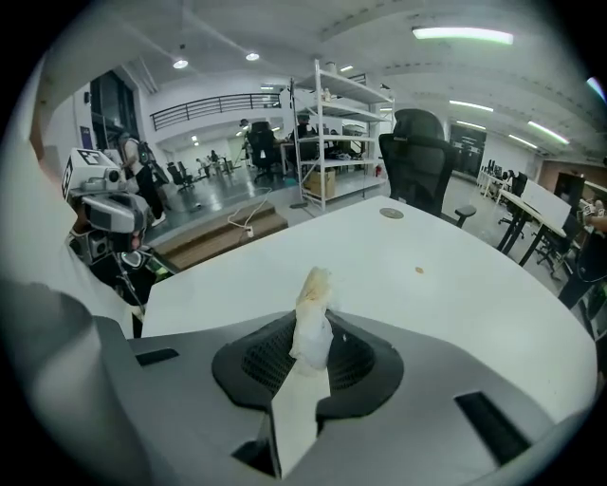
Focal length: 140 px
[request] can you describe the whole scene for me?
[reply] a gripper reaches over a white table in a big, bright office or workshop space, with a crumpled whitish piece at its tip. behind the table there's a black office chair and a white metal shelving unit. a few people, more desks and an upper level with a railing are visible further back.
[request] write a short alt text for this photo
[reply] fisheye view from a gripper over a white table in an open office with shelves and chairs.
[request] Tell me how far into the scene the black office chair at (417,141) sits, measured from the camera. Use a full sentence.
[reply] Looking through the camera, the black office chair at (417,141) is about 489 mm away.
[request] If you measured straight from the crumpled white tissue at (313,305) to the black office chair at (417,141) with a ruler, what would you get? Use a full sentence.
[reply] The actual distance between the crumpled white tissue at (313,305) and the black office chair at (417,141) is close to 812 mm.
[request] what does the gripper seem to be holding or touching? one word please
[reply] tissue
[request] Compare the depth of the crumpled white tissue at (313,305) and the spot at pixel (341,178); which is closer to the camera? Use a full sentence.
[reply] Of the crumpled white tissue at (313,305) and the spot at pixel (341,178), the one in front from the camera's view is the crumpled white tissue at (313,305).
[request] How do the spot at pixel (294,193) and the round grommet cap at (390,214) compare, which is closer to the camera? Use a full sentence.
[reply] Of the spot at pixel (294,193) and the round grommet cap at (390,214), the lower depth value goes to the round grommet cap at (390,214).
